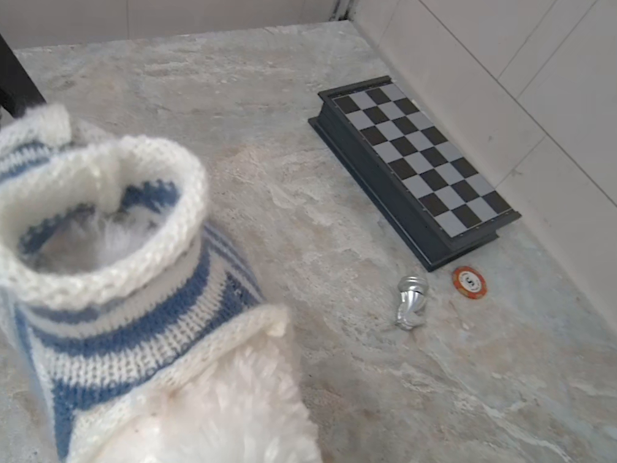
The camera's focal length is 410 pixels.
The point at (347, 423) or the point at (21, 41), farther from camera? Reply in plain English. The point at (21, 41), I'd say.
So how far away from us is the point at (383, 3) in this picture? Reply in plain English. Close to 30.7 inches.
Measure the straight-line distance from the point at (347, 423) to the point at (456, 270). Reply in plain English. It's about 9.2 inches.
Is the point at (510, 114) farther from the camera than the point at (456, 270), or is it the other way around? Reply in plain English. The point at (510, 114) lies farther out.
What distance separates the point at (464, 206) from the camera? Reply in plain English. It's about 20.9 inches away.
